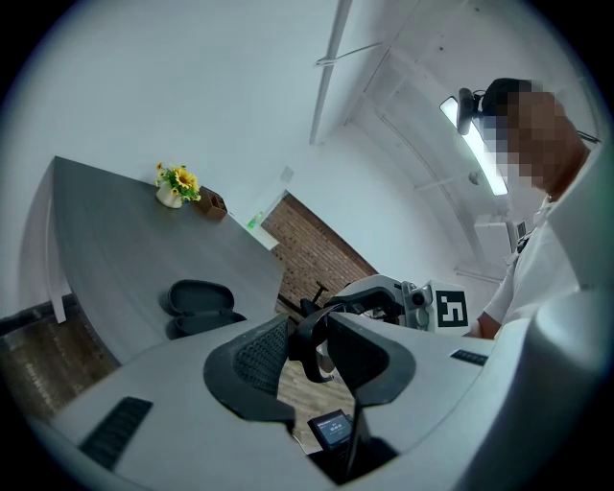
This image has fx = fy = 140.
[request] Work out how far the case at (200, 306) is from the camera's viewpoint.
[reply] Close to 0.24 m.
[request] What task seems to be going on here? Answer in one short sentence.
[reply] The gripper seems to be handling a dark object near an open black case, perhaps to put it away.
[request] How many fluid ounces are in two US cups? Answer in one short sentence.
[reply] Two US cups hold 16 US fluid ounces.
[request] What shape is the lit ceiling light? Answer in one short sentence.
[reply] The ceiling light is a long, narrow rectangle.
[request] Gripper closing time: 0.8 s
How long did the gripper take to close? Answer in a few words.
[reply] 0.8 seconds
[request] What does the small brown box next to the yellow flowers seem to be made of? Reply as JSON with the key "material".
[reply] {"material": "wood"}
